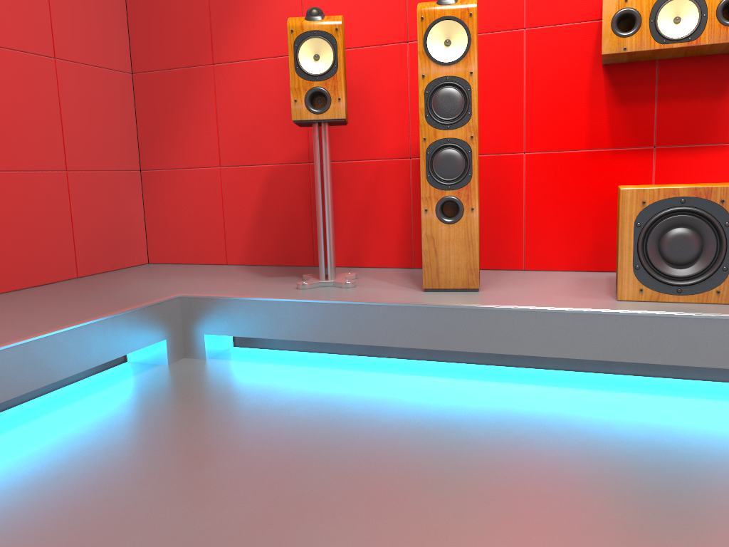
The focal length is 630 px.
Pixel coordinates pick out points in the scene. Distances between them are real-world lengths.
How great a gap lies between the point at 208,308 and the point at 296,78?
92 cm

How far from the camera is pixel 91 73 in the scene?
9.96ft

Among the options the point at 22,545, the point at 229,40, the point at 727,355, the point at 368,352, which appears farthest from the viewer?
the point at 229,40

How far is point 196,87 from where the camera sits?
10.4ft

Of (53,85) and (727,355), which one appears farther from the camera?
(53,85)

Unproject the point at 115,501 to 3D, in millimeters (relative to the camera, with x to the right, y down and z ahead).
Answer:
(-537, 491, 1363)

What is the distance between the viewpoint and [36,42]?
2743 mm

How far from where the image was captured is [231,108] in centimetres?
312

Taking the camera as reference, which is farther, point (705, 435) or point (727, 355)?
point (727, 355)

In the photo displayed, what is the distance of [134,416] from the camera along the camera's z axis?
186cm

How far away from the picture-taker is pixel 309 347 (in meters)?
2.49

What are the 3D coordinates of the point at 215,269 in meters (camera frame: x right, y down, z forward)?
(-0.74, -0.02, 3.12)

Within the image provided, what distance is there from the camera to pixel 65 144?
290cm

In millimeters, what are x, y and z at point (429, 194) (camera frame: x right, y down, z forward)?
(233, -283, 2253)

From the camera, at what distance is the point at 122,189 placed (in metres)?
3.24

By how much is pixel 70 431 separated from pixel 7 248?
122cm

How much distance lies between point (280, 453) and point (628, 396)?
1.05m

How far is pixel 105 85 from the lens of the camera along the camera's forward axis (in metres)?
3.13

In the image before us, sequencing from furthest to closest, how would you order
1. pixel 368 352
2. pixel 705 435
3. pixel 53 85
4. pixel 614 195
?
pixel 53 85 > pixel 614 195 > pixel 368 352 > pixel 705 435

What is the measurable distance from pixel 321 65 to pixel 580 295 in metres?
1.26

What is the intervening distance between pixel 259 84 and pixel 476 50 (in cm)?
127

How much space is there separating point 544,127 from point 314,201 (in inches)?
43.4
